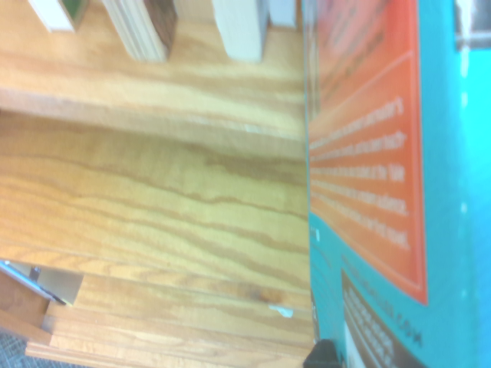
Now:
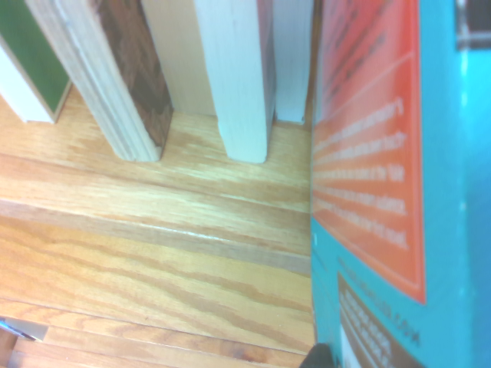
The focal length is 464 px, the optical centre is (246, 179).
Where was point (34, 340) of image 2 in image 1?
[64, 305]
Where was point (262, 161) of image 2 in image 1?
[258, 59]
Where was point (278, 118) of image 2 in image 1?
[272, 22]
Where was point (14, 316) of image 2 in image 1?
[46, 263]
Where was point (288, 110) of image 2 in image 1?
[280, 13]
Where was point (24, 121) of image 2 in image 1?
[49, 31]
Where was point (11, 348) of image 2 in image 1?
[44, 312]
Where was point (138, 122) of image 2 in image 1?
[145, 15]
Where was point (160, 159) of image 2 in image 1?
[168, 60]
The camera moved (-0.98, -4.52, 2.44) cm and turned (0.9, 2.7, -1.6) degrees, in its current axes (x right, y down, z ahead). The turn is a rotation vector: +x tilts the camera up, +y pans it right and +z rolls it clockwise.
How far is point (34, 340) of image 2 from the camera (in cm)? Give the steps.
Same point in image 1: (64, 305)
Lens distortion: small
With the camera's turn undone = (64, 305) rotated by (-0.9, -2.7, 1.6) degrees = (34, 310)
Parallax in y = 310 - 340 = -30 px
Pixels from centre = 310 - 179 = 131 px
Depth = (focal length × move down - pixels from centre × move ahead) / parallax = (464 × (-4.52) - 131 × 2.44) / (-30) = (-2097.28 - 319.64) / (-30) = -2416.92 / (-30) = 80.6 cm
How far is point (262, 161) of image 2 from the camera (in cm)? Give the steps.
Same point in image 1: (258, 59)
Lens distortion: small
With the camera's turn undone = (258, 59) rotated by (-0.9, -2.7, 1.6) degrees = (239, 67)
Parallax in y = 67 - 161 = -94 px
Pixels from centre = 67 - 179 = -112 px
Depth = (focal length × move down - pixels from centre × move ahead) / parallax = (464 × (-4.52) - (-112) × 2.44) / (-94) = (-2097.28 - (-273.28)) / (-94) = -1824 / (-94) = 19.4 cm
